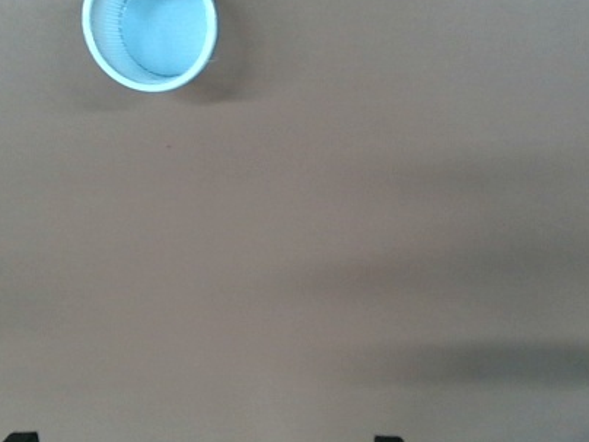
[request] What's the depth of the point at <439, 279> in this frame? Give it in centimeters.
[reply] I'd say 56.1 centimeters.
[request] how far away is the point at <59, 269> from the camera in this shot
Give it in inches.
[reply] About 20.7 inches from the camera.
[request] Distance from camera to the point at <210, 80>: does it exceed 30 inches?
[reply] No
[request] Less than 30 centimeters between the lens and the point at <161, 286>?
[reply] No
